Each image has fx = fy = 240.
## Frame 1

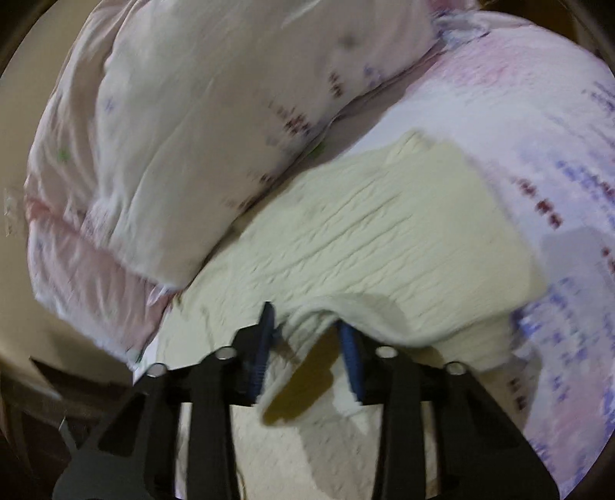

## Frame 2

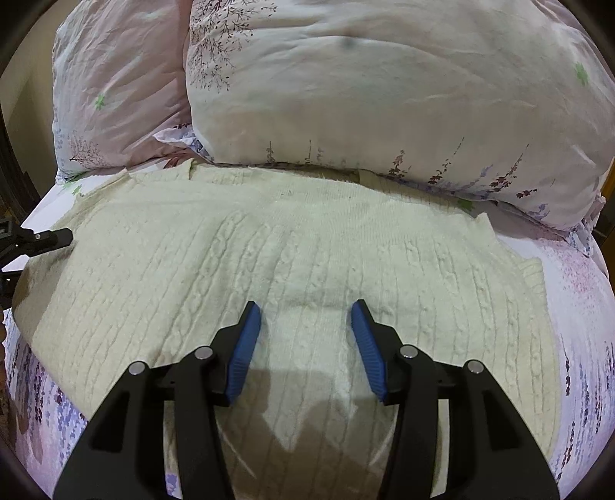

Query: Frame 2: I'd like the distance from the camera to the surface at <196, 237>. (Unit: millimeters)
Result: 145 millimeters
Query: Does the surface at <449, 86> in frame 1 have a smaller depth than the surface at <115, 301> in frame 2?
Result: No
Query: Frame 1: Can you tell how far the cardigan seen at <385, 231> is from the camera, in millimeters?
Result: 126 millimeters
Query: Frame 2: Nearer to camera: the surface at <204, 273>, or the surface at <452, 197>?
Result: The surface at <204, 273>
